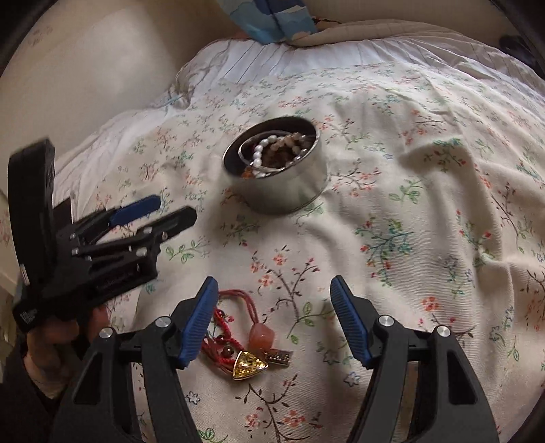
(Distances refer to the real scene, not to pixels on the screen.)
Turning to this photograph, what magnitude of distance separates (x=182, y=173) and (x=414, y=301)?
0.333 m

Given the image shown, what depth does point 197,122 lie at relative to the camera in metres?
0.441

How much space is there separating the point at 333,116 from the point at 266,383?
0.296 m

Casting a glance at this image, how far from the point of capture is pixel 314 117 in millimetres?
257

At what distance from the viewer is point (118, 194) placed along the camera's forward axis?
321 mm

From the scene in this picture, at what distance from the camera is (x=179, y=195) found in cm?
28.3

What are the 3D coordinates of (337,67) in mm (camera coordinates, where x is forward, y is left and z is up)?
(392, -158, 404)

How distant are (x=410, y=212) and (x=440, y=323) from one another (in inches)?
3.35

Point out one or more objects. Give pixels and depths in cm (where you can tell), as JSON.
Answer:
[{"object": "bed", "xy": [425, 204], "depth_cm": 13.1}, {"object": "red cord necklace", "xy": [238, 337]}]

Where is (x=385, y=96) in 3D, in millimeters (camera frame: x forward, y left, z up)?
(213, -151, 180)

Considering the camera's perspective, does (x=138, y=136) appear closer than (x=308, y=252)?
No

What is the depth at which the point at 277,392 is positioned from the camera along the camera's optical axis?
3.64 inches

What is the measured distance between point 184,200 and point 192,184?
0.027 meters

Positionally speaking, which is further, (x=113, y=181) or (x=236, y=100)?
(x=236, y=100)

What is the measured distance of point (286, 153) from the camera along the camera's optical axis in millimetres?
209

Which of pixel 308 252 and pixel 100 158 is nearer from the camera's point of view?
pixel 308 252

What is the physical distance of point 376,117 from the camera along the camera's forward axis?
20.6 cm

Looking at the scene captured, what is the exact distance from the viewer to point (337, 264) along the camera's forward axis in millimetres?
137
